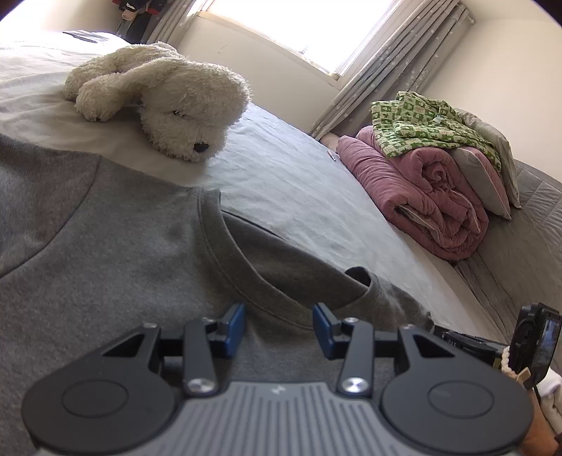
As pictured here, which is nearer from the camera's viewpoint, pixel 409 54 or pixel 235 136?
pixel 235 136

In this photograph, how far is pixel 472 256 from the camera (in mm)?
856

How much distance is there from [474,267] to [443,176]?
0.403 m

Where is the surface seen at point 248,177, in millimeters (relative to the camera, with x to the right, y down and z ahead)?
(-39, -94, 344)

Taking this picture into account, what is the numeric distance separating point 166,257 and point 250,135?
0.473 m

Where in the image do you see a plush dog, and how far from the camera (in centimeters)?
(168, 102), 23.4 centimeters

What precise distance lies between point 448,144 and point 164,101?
85.2 cm

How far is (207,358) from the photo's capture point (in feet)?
0.239

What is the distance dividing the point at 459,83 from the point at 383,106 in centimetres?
140.4

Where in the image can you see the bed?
(291,189)

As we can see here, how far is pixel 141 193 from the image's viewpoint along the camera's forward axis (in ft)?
0.580

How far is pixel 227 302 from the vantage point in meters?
0.158

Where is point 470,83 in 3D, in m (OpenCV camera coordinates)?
(1.520, -1.285, 1.329)

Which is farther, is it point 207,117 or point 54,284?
point 207,117

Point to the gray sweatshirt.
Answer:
(116,253)

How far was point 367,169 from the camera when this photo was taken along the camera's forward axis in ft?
2.882

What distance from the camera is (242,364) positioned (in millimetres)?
130

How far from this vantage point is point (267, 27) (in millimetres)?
1717

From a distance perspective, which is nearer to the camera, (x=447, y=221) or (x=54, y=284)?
(x=54, y=284)

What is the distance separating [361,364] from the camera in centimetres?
7.0
